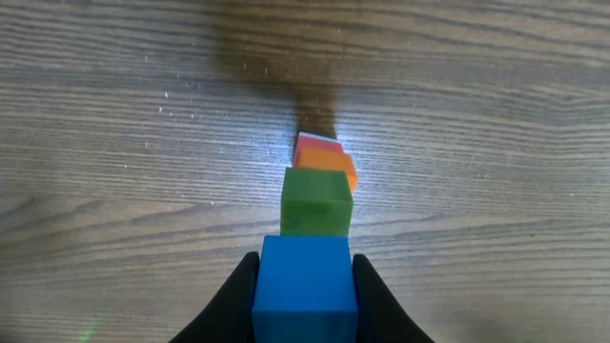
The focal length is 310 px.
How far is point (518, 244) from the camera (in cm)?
24.4
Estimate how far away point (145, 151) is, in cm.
21.4
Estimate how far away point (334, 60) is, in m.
0.190
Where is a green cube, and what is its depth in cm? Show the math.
Location: (316, 194)
Endpoints: (281, 201), (351, 204)
Apparent span = √((351 - 281)² + (204 - 201)²) = 70 px
Actual span ≈ 2.6 cm
Depth = focal length · actual span / apparent span = 310 · 2.6 / 70 = 11.5 cm
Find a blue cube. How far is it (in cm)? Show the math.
Location: (306, 306)
Endpoints: (256, 289), (354, 289)
Apparent span = 354 - 256 = 98 px
Actual span ≈ 2.5 cm
Depth = focal length · actual span / apparent span = 310 · 2.5 / 98 = 7.9 cm
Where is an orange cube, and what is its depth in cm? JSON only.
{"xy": [316, 157], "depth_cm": 15.6}
